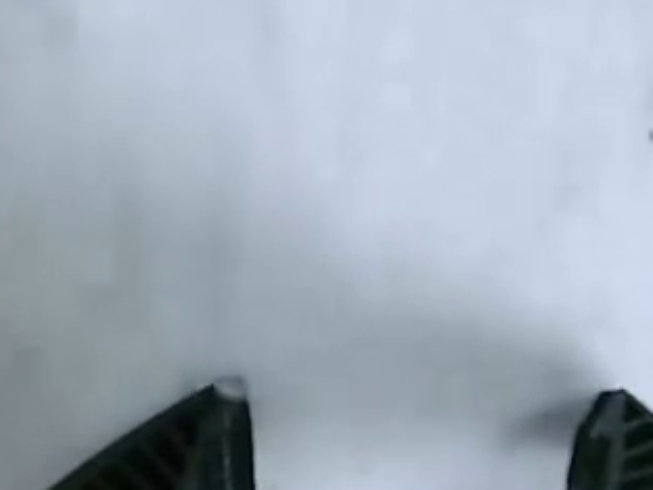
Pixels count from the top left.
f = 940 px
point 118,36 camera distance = 4.2in
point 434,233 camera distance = 4.4in
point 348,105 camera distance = 4.2in
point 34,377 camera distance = 4.6in
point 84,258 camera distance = 4.4in
